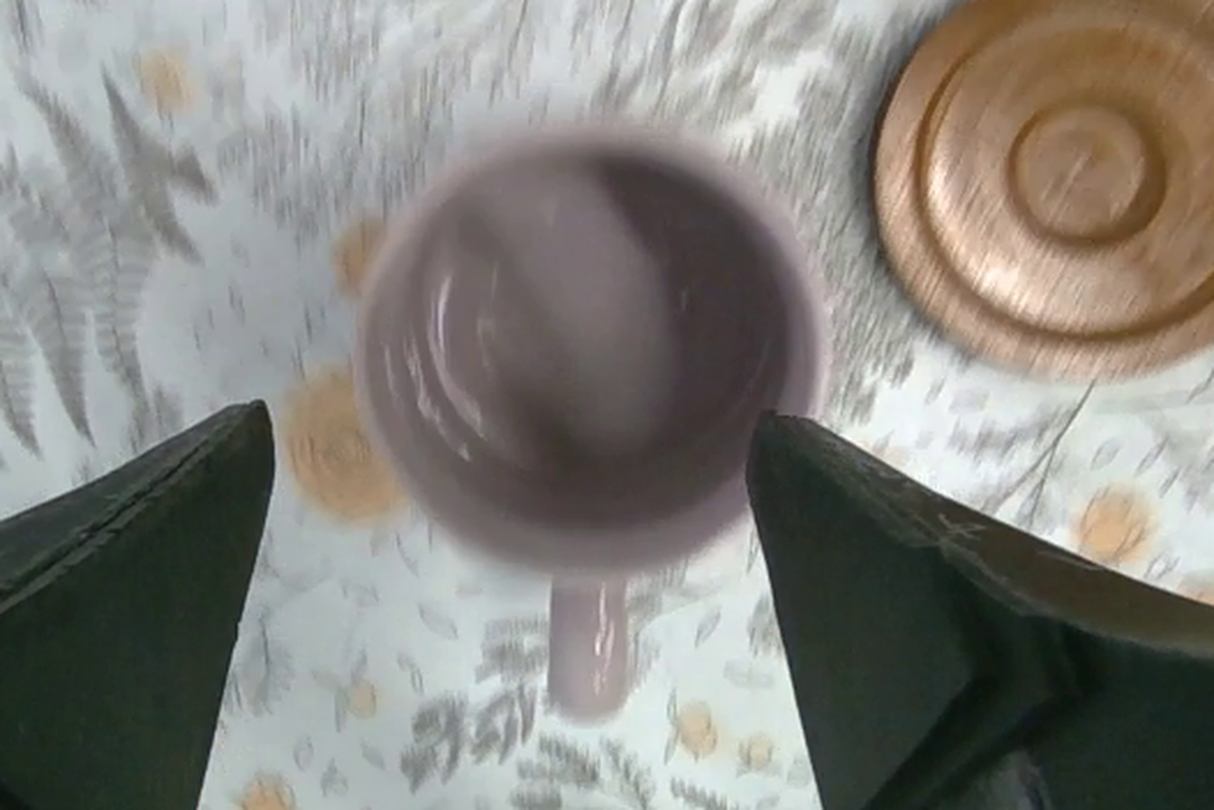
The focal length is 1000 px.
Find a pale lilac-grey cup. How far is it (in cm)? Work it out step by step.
Location: (543, 386)
Edge pixels: (459, 536), (707, 155)
Apparent span = √((707 - 459)² + (536 - 155)²) = 455 px
Real span ≈ 8.8 cm
Depth = focal length × real span / apparent span = 1000 × 8.8 / 455 = 19.3 cm
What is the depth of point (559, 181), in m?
0.190
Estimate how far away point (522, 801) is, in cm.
29.6
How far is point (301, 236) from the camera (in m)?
0.292
